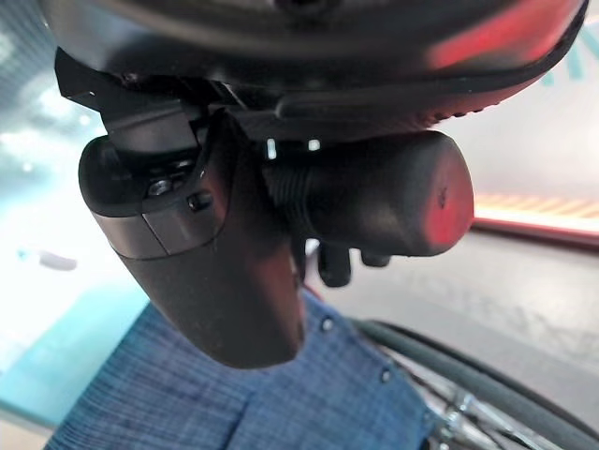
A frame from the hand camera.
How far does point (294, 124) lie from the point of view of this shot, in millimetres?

Somewhere near 67mm.

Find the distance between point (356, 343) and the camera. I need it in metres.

Depth: 0.27m.

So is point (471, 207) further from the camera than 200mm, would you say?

no

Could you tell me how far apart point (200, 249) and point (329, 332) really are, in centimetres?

approx 21cm

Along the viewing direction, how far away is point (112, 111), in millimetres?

I'd estimate 56mm.

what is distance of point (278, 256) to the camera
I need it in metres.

Looks like 0.08m.

